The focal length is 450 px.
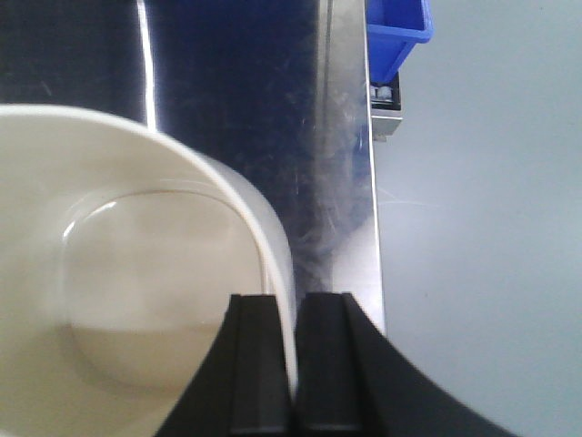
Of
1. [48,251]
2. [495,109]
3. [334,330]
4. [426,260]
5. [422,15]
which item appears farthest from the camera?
[495,109]

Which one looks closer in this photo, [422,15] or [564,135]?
[422,15]

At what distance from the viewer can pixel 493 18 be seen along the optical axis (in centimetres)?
149.3

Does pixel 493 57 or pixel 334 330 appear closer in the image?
pixel 334 330

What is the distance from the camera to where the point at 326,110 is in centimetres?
31.4

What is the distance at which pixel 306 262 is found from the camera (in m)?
0.28

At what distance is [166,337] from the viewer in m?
0.18

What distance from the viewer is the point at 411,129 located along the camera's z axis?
1.32m

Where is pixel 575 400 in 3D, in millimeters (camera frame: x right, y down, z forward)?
(662, 457, 1051)

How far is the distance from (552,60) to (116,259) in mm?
1602

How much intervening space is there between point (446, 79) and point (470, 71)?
0.09 metres

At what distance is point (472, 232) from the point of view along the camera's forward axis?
1214mm

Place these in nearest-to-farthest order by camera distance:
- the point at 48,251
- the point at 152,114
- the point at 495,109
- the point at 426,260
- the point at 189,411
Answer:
1. the point at 189,411
2. the point at 48,251
3. the point at 152,114
4. the point at 426,260
5. the point at 495,109

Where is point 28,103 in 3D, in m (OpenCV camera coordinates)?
(-0.178, -0.068, 0.308)

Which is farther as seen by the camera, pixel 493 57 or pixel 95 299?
pixel 493 57

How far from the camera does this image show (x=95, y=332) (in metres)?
0.18

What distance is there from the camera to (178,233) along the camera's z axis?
7.72 inches

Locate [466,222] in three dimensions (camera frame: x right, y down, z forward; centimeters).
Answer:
(47.5, 5.1, 122.4)

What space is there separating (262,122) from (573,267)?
1147mm

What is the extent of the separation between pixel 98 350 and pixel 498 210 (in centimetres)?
123.5

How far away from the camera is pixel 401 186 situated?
1257 mm

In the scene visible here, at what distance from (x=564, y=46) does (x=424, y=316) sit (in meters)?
1.01

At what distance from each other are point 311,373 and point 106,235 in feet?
0.43
